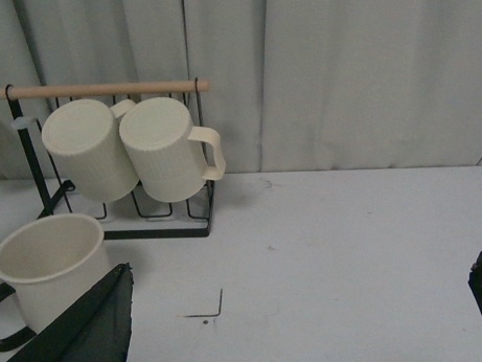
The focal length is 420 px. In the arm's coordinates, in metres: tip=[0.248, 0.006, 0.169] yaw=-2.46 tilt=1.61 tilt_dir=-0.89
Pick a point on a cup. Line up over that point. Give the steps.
Cup: pixel (161, 138)
Going straight down, the gripper lands: below the image
Error right in the image ~ -0.103 m
Error up in the image ~ 0.309 m
Image right, in the arm's axes = (cos(yaw), sin(yaw)) = (cos(-2.46), sin(-2.46)) = (-0.777, -0.630)
Image up, in the arm's axes = (-sin(yaw), cos(yaw)) = (0.630, -0.777)
Move = error right * image right + error up * image up = -0.103 * (-0.777, -0.630) + 0.309 * (0.630, -0.777) = (0.275, -0.175) m
Target = tip + move = (0.248, 0.006) + (0.275, -0.175) = (0.523, -0.169) m
Distance to move = sqrt(0.275**2 + (-0.175)**2) = 0.326 m
Lined up before moving (within 0.02 m)? 0.326 >= 0.02, so no
